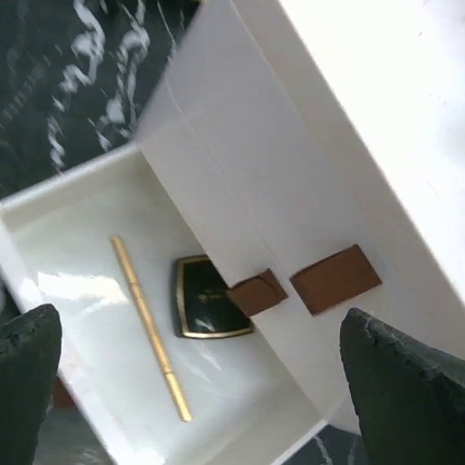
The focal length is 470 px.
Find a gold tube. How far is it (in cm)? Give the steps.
Pixel: (159, 350)
Edges: (115, 236), (187, 421)
Size in the image = √((187 - 115)² + (421 - 236)²) = 199 px
Actual size ≈ 15.9 cm
Depth = focal length × actual size / size in the image = 470 × 15.9 / 199 = 37.6 cm
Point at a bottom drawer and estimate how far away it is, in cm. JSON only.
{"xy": [194, 463], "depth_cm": 37.0}
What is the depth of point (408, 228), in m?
0.167
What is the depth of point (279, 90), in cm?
18.3
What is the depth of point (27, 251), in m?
0.350
